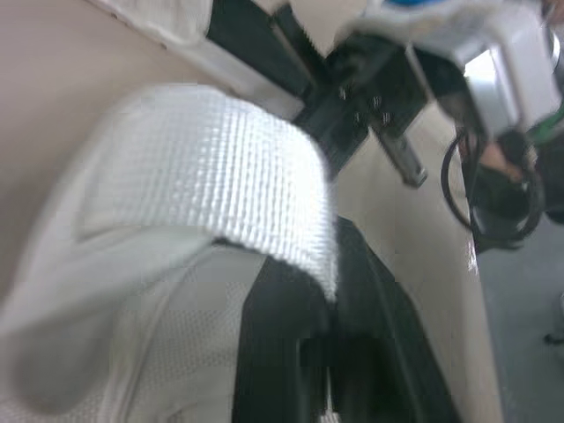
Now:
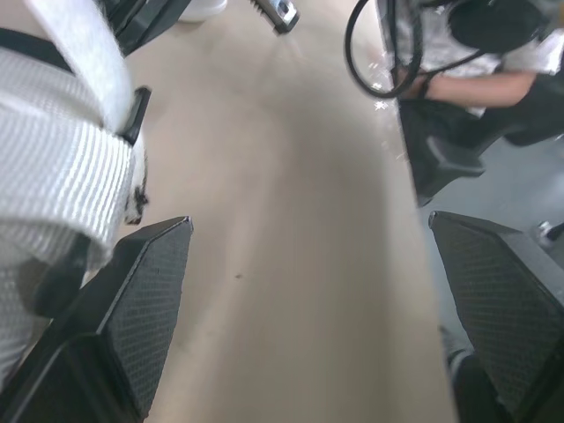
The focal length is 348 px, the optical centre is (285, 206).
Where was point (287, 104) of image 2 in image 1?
[380, 212]
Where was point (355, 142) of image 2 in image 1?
[433, 250]
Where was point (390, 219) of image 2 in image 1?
[460, 333]
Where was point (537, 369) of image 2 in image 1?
on the gripper
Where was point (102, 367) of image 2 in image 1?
on the gripper
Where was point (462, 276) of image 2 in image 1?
on the gripper
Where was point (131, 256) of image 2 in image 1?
on the gripper
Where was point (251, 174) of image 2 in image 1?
hidden
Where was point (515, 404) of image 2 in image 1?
on the gripper
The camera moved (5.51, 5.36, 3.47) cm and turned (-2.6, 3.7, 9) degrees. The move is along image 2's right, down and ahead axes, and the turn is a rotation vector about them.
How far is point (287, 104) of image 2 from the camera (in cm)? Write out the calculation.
In image 1: (380, 212)
Lens distortion: small
Without the rotation = (380, 212) rotated by (2.6, -3.7, -9) degrees = (355, 183)
Shift in y = 183 - 104 = 79 px
Pixels from centre = 183 - 206 = -23 px
Depth = (focal length * move down - pixels from centre * move ahead) / shift = (348 * 5.36 - (-23) * 3.47) / 79 = (1865.28 - (-79.81)) / 79 = 1945.09 / 79 = 24.6 cm
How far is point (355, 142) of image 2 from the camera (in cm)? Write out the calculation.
In image 1: (433, 250)
Lens distortion: small
Without the rotation = (433, 250) rotated by (2.6, -3.7, -9) degrees = (410, 212)
Shift in y = 212 - 142 = 70 px
Pixels from centre = 212 - 206 = 6 px
Depth = (focal length * move down - pixels from centre * move ahead) / shift = (348 * 5.36 - 6 * 3.47) / 70 = (1865.28 - 20.82) / 70 = 1844.46 / 70 = 26.3 cm
